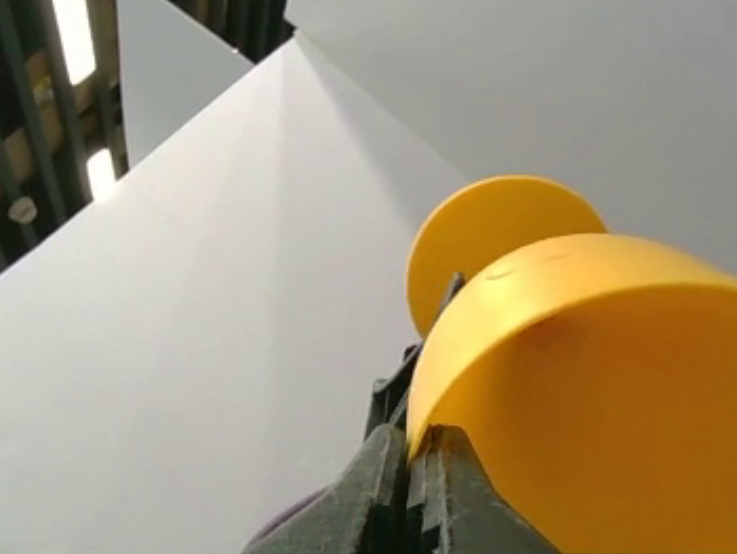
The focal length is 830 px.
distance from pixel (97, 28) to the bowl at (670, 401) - 305.6 cm
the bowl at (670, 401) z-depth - 16.9 cm
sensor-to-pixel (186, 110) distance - 135.1 cm
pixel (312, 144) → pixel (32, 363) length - 40.4 cm
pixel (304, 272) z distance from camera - 96.9 cm
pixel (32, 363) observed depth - 87.9 cm
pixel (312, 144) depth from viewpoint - 103.8 cm
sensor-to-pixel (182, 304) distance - 93.0 cm
